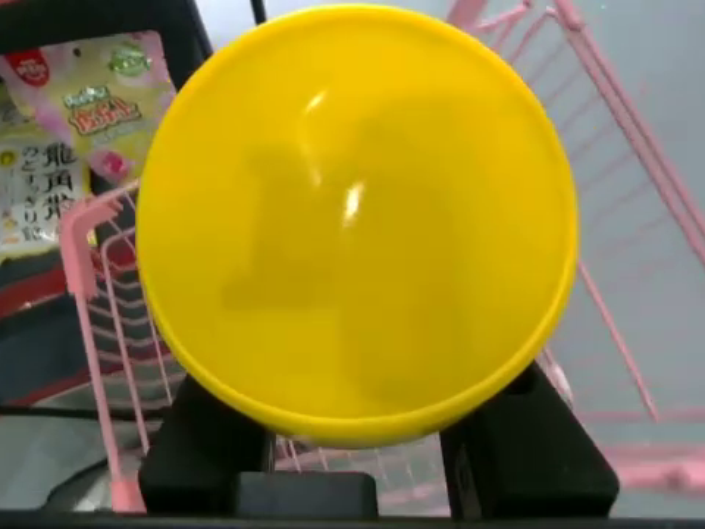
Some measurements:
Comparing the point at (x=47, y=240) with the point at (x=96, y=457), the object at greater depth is the point at (x=96, y=457).
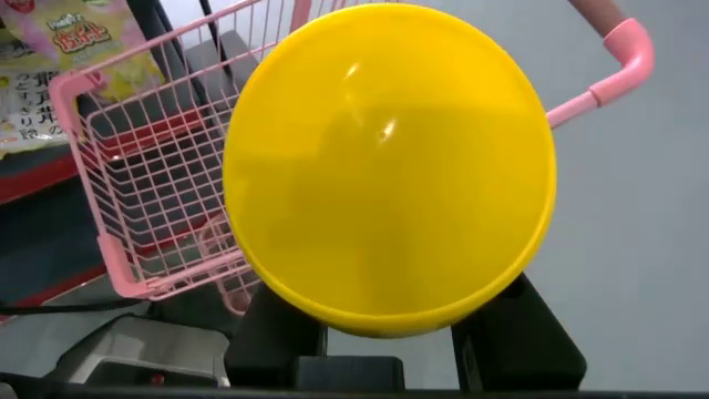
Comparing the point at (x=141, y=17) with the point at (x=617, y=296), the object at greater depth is the point at (x=617, y=296).
